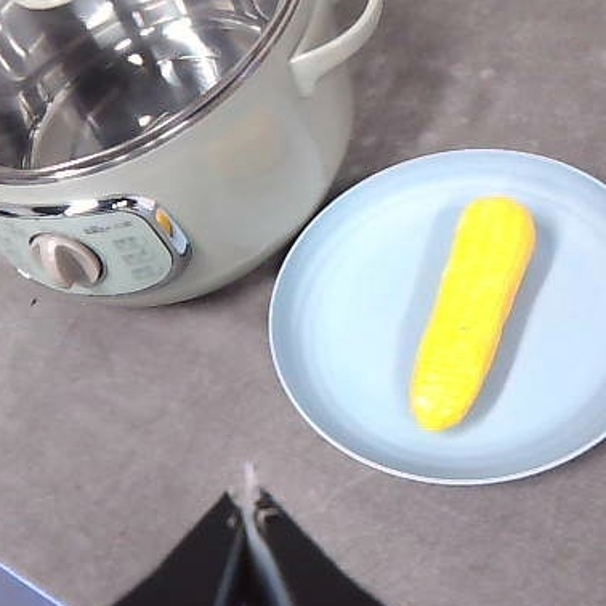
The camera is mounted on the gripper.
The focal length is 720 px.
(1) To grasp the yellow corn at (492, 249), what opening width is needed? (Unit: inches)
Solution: 1.3 in
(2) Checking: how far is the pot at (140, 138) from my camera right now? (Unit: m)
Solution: 0.335 m
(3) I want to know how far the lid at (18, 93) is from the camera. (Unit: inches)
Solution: 18.3 in
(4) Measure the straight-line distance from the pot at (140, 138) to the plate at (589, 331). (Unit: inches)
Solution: 9.5 in
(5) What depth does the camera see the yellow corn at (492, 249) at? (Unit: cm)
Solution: 36.5 cm
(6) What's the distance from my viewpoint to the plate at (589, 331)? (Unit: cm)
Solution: 36.7 cm
